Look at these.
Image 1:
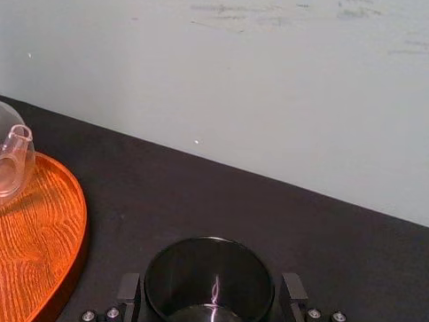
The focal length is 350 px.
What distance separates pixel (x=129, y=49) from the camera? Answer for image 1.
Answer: 0.419 m
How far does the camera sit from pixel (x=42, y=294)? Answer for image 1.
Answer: 0.228 m
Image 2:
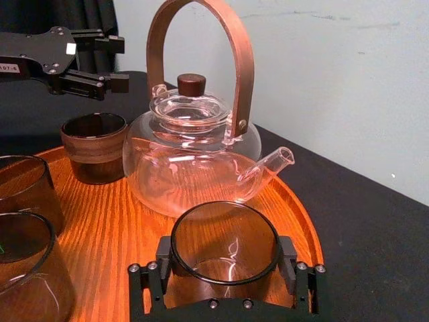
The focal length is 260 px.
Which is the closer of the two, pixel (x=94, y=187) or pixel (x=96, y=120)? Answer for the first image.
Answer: pixel (x=94, y=187)
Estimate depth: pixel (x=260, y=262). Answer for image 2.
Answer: 0.184 m
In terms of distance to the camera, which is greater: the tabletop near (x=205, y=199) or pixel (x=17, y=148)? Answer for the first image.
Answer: the tabletop near (x=205, y=199)
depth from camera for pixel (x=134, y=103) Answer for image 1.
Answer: 0.448 m
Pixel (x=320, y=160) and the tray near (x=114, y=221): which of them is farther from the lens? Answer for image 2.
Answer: pixel (x=320, y=160)
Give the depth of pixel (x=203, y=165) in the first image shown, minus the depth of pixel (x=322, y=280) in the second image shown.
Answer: 0.264 m
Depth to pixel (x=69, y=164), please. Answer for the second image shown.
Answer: 0.330 m
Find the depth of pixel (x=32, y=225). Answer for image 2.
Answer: 0.173 m
